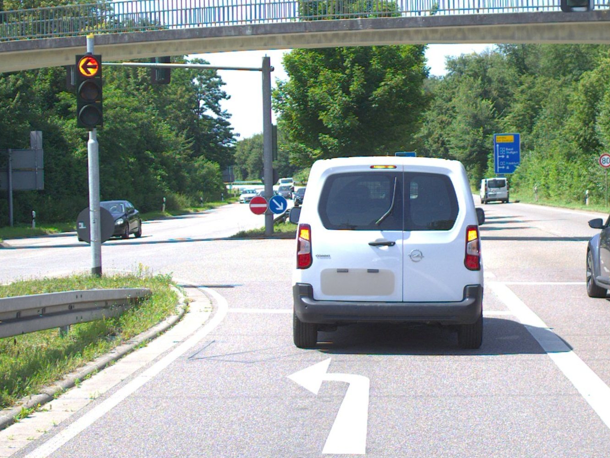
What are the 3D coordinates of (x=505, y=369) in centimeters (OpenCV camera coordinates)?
(170, 118, 1330)

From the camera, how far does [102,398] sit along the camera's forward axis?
1125 cm

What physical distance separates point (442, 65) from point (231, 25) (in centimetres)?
2245

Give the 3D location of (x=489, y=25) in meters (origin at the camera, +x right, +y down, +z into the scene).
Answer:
(5.24, -5.73, 44.62)

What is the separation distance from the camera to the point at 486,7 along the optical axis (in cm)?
4386

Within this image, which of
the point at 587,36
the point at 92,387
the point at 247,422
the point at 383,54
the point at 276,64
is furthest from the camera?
the point at 383,54

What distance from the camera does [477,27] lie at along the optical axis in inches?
1765

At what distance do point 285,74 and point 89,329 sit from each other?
35198mm

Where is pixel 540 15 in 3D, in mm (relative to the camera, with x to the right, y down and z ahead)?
(6498, -5823, 43174)

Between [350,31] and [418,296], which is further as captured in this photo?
[350,31]

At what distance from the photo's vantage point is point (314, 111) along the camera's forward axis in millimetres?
56593

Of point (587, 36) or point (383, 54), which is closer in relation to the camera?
point (587, 36)

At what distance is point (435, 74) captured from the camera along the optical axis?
67482mm

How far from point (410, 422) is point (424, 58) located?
154 ft

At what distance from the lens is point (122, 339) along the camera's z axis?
48.7 feet

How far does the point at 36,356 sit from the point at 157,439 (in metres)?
3.41

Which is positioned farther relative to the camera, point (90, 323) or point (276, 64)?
point (276, 64)

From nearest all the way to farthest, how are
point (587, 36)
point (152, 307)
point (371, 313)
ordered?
point (371, 313) < point (152, 307) < point (587, 36)

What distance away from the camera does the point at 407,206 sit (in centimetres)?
1436

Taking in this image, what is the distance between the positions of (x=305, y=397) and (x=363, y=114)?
4507 centimetres

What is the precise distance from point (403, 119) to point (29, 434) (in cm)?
4781

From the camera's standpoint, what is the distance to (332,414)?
1054cm

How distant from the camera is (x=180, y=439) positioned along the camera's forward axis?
9556 mm
